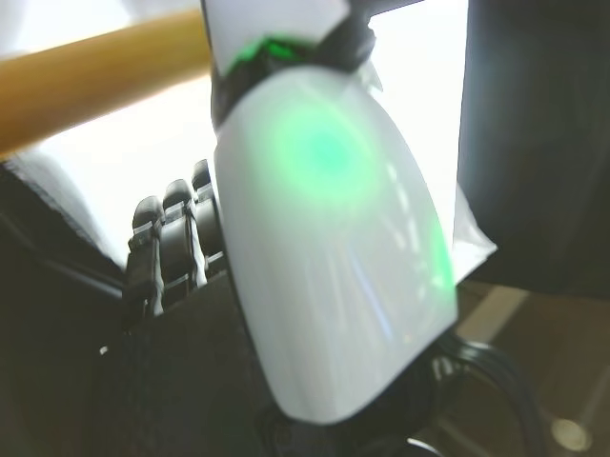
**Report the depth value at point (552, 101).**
632 mm

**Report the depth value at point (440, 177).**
565 mm

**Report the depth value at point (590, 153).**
677 mm

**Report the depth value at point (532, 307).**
2206 mm

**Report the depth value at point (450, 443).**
1874 mm

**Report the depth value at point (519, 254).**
834 mm

